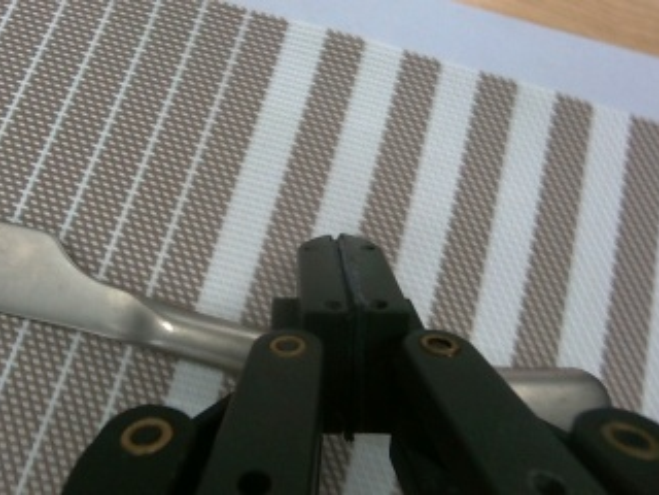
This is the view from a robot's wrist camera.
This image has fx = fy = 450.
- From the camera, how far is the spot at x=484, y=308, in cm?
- roughly 11.8 cm
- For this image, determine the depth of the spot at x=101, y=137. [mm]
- roughly 113 mm
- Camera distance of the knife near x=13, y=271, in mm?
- roughly 100 mm
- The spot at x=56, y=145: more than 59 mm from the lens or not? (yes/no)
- yes
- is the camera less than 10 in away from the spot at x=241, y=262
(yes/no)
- yes
